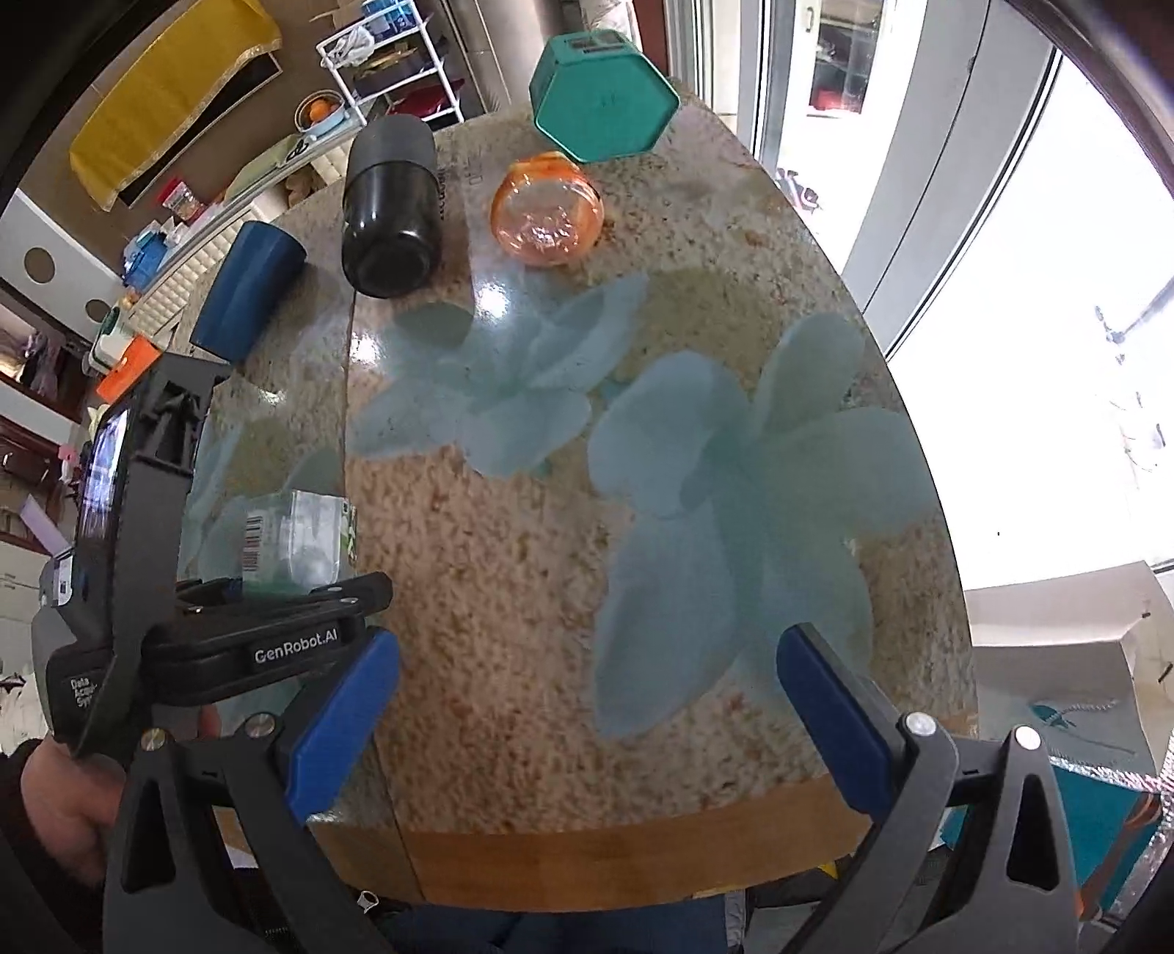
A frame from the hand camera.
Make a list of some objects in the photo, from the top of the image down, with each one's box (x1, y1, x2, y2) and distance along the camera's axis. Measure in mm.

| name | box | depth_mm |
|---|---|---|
| black bottle | [341, 114, 442, 299] | 215 |
| orange transparent jar | [490, 151, 604, 266] | 212 |
| blue cup | [190, 221, 307, 363] | 256 |

